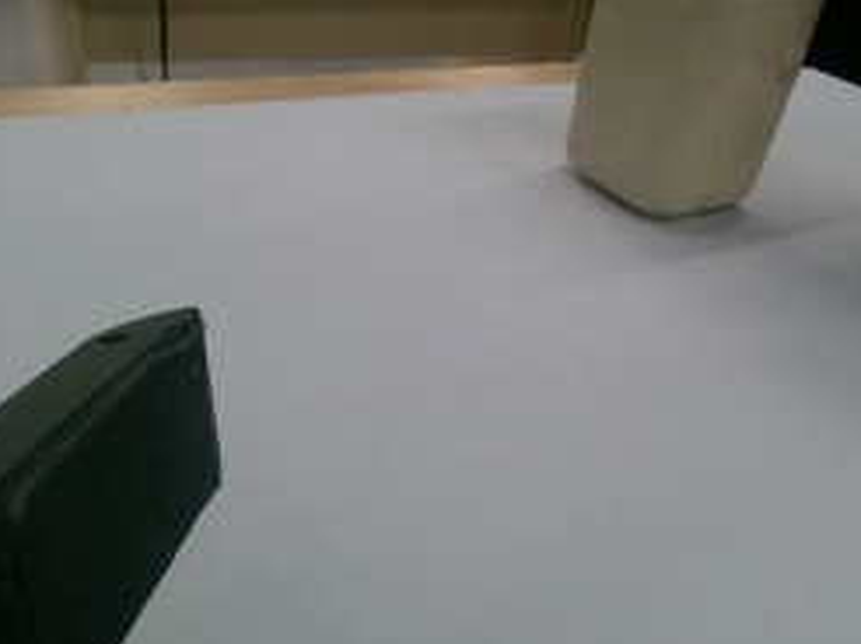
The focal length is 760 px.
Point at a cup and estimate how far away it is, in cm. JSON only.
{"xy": [701, 33], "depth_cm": 31.5}
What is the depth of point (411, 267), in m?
0.295
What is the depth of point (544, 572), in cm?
18.7
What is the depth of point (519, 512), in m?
0.202
